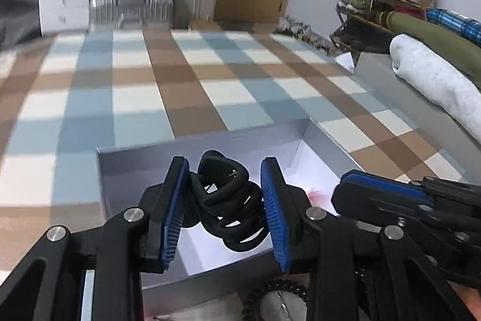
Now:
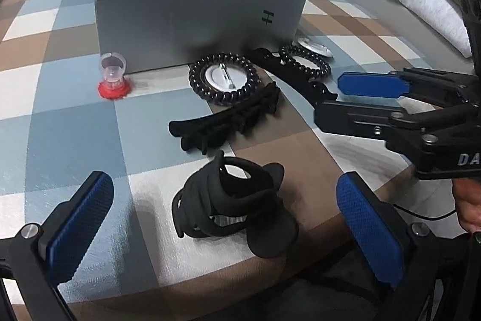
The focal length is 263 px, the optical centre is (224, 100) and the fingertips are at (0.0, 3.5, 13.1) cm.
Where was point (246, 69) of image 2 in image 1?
[304, 298]
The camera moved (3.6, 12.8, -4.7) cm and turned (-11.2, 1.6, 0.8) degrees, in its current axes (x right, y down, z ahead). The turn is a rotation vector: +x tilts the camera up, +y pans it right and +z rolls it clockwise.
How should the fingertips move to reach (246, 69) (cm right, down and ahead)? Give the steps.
In image 1: (304, 298)
Lens distortion: too large to triangulate
Depth by eye ≈ 20.4 cm
Right of the camera = (x − centre x) × depth / focal length = (246 − 224) × 20.4 / 263 = 1.7 cm
Down from the camera = (y − centre y) × depth / focal length = (69 − 100) × 20.4 / 263 = -2.4 cm
From the fingertips = (right, down, depth) − fingertips = (1.7, -2.4, 20.4) − (0.0, 3.5, 13.1) = (1.7, -5.9, 7.3) cm
Would the fingertips close on that exact spot? no
